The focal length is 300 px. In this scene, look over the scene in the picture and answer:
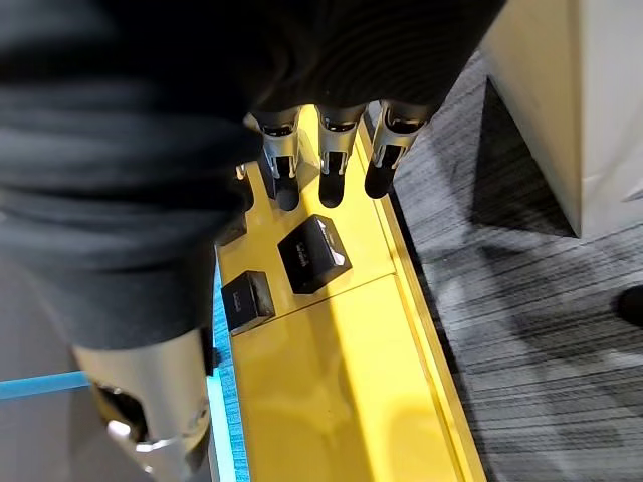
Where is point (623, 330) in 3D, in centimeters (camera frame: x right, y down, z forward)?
(45.2, 11.3, 42.1)

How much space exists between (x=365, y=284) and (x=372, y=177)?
32.6 cm

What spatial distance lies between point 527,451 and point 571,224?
371mm

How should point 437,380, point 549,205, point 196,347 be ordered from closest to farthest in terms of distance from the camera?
point 196,347 → point 437,380 → point 549,205

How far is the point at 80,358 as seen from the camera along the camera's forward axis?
2.36 inches

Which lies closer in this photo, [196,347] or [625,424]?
[196,347]

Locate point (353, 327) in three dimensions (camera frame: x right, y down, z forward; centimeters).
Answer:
(6.6, 11.6, 46.5)

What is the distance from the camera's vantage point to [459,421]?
396 millimetres

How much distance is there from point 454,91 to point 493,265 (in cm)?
35.0

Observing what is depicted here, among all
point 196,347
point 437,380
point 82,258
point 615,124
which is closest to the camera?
point 82,258

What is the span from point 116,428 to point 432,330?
1.427 feet

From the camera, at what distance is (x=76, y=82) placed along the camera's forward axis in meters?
0.037

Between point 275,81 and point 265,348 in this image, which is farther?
point 265,348

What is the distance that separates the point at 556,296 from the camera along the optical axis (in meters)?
0.474

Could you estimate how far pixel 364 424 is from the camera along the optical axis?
0.436 meters

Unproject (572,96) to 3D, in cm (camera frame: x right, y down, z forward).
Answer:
(14.3, -8.5, 16.1)

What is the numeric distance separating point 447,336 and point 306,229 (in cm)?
34.6

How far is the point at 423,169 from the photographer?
2.046 feet

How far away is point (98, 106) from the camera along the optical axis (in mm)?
39

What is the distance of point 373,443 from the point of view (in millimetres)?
425

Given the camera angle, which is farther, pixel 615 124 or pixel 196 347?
pixel 615 124

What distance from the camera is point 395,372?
0.417 m

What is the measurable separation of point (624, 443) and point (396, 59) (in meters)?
0.635
